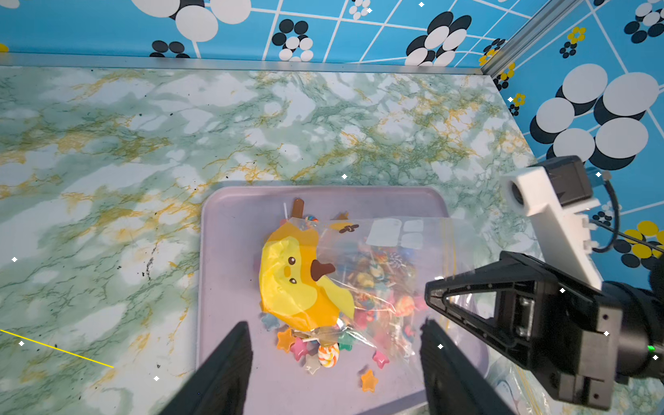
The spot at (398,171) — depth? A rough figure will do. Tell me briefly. The spot at (398,171) sits about 48 cm away.
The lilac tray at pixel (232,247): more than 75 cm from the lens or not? no
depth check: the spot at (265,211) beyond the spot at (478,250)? no
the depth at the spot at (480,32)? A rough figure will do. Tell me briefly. It's roughly 59 cm from the lens.
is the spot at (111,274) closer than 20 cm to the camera no
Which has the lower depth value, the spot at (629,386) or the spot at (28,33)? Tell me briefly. The spot at (28,33) is nearer the lens.
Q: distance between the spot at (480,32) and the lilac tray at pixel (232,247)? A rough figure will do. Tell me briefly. Best guess: 68 cm.
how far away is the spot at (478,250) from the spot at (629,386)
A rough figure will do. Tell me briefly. It's about 36 cm.
